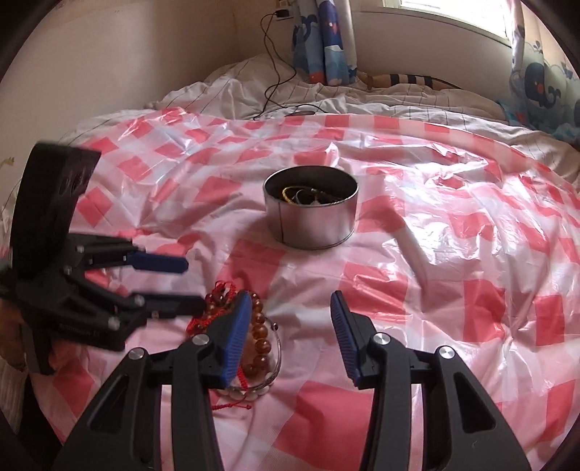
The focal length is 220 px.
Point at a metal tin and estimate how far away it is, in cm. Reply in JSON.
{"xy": [319, 226], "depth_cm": 20.5}
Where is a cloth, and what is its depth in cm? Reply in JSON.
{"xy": [460, 252], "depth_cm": 16.5}
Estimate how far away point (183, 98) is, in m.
0.515
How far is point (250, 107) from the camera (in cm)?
65.5
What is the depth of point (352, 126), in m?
0.434
